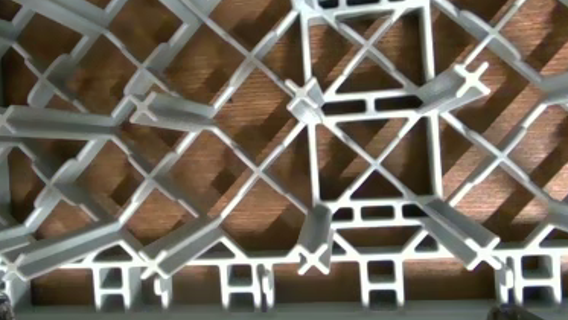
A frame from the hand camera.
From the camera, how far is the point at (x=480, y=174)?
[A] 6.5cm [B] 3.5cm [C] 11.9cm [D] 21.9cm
D
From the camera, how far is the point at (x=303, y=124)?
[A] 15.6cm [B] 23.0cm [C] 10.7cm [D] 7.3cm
B
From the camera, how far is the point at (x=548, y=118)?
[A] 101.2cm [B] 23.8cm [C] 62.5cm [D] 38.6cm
B
